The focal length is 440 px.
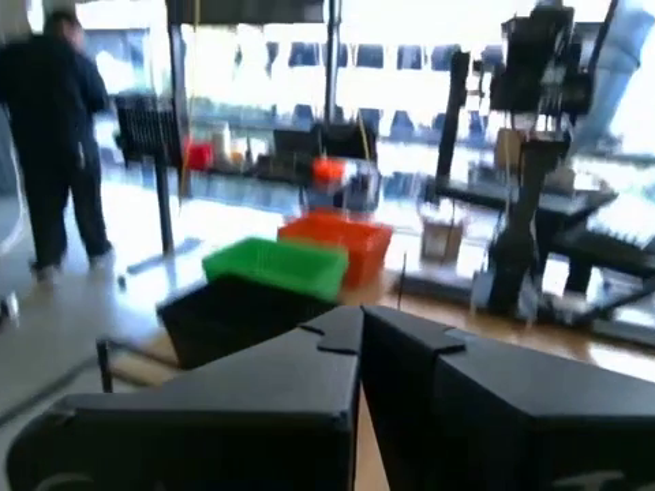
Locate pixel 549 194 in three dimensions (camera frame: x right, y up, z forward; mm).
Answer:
(616, 142, 1237)

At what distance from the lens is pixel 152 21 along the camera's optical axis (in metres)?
4.118

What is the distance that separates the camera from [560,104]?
602mm

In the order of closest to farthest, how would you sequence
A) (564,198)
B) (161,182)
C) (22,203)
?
(564,198) → (161,182) → (22,203)

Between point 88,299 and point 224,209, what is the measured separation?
1783 mm

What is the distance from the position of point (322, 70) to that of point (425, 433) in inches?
152.83

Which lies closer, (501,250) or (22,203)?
(501,250)

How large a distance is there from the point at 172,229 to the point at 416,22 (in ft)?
8.524

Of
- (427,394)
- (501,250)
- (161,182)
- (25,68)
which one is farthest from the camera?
(161,182)

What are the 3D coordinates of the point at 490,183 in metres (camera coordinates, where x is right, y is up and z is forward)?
(0.499, 0.190, 1.366)

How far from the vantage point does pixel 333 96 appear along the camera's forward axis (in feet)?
11.818

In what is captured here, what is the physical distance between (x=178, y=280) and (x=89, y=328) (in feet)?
2.444

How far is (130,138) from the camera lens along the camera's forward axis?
273.3cm

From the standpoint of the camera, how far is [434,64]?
3.343 meters

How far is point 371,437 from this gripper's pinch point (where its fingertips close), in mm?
520

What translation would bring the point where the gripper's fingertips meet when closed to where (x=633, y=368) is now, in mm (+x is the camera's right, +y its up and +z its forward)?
(505, -187, 631)

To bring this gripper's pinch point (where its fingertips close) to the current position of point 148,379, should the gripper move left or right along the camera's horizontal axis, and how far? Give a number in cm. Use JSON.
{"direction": "left", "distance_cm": 18.1}

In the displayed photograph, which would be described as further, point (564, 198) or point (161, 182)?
point (161, 182)

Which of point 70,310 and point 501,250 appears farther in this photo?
point 70,310

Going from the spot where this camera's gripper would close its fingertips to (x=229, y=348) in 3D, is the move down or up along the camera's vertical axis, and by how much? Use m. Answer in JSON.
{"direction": "down", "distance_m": 0.071}

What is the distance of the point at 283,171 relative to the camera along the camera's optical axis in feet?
8.405

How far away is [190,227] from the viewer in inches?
159.82

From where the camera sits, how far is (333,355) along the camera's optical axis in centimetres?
7.4

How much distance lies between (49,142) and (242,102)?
184.8 centimetres

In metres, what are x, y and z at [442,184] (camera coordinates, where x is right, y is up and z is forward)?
(0.358, 0.189, 1.386)

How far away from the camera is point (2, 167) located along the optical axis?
180.91 inches

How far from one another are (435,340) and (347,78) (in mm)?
3764
